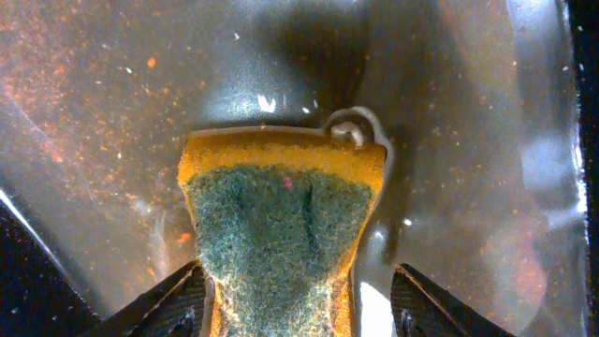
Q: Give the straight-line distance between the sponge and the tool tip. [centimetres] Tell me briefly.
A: The straight-line distance between the gripper tips and the sponge is 3.3 centimetres.
